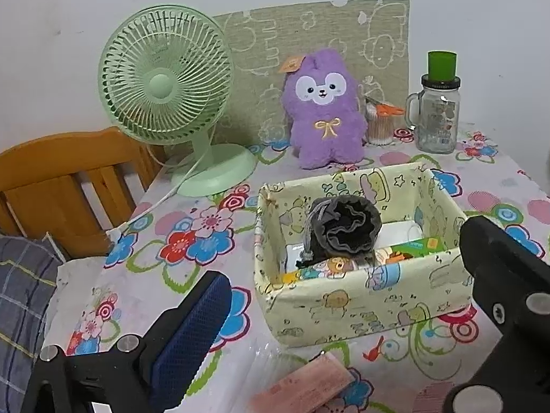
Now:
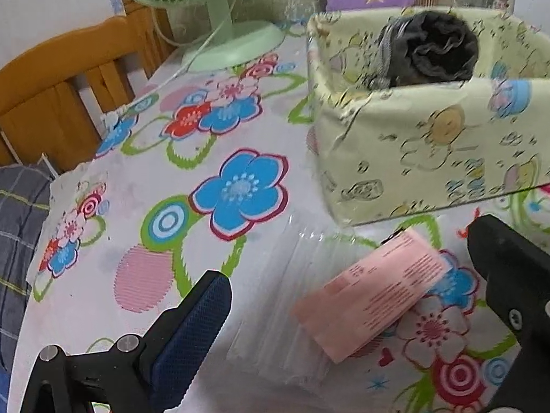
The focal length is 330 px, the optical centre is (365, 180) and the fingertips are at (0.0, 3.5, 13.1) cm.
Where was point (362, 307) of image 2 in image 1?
[289, 404]
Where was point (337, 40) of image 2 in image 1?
[283, 203]
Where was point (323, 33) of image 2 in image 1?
[272, 201]
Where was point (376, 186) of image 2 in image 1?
[298, 330]
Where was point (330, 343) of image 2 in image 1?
out of view
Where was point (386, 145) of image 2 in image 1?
[299, 310]
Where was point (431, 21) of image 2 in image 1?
[343, 204]
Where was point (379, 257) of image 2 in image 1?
[304, 372]
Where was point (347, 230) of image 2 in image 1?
[287, 351]
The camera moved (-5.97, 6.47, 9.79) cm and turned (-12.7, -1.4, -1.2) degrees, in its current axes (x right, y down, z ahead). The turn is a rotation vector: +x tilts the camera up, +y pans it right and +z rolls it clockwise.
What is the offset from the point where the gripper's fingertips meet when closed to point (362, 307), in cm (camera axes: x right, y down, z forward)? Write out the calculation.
In image 1: (289, 404)
Lens distortion: too large to triangulate
Depth by eye ≈ 16.2 cm
Right of the camera ≈ -0.1 cm
Down from the camera ≈ 6.6 cm
From the fingertips = (right, down, depth) − fingertips = (-0.1, 6.6, 16.2) − (0.0, 3.5, 13.1) = (-0.1, 3.1, 3.1) cm
Between the fingers? no
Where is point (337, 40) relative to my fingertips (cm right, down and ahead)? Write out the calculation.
In image 1: (283, 203)
Lens distortion: too large to triangulate
Depth by eye ≈ 26.9 cm
Right of the camera ≈ -2.5 cm
Down from the camera ≈ -12.2 cm
From the fingertips = (right, down, depth) − fingertips = (-2.5, -12.2, 26.9) − (0.0, 3.5, 13.1) = (-2.5, -15.7, 13.8) cm
Between the fingers? no
